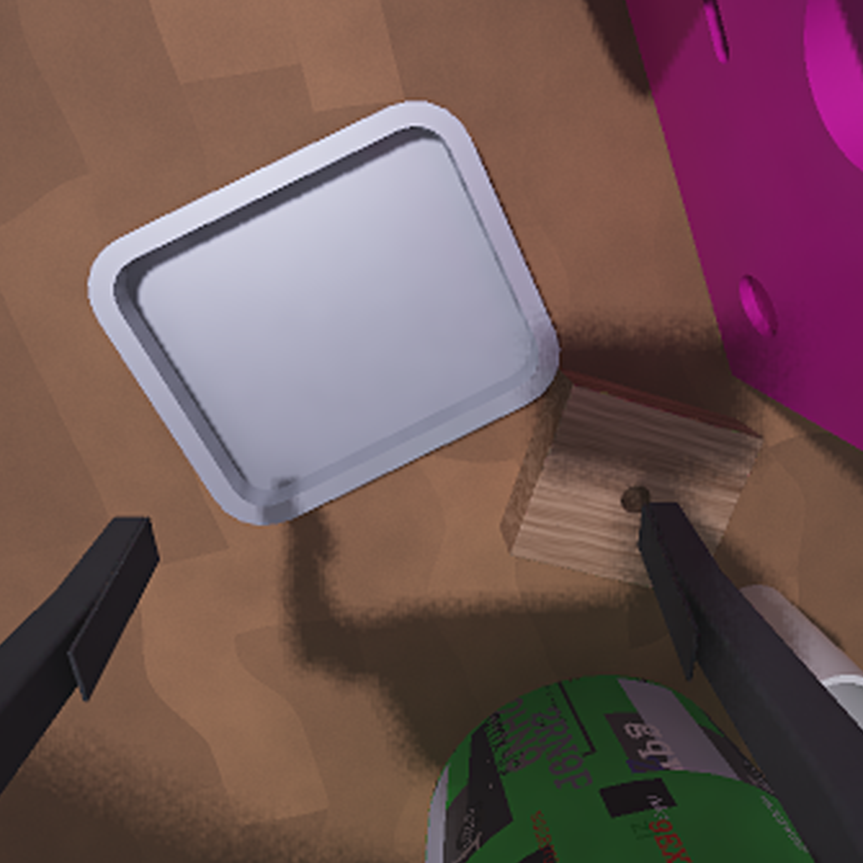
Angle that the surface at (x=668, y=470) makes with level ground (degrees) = 0
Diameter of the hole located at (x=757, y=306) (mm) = 18
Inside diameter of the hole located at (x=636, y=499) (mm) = 9
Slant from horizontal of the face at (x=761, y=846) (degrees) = 83
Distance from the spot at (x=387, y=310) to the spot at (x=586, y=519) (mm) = 84
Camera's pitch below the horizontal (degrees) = 69
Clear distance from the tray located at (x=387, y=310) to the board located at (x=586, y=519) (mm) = 4
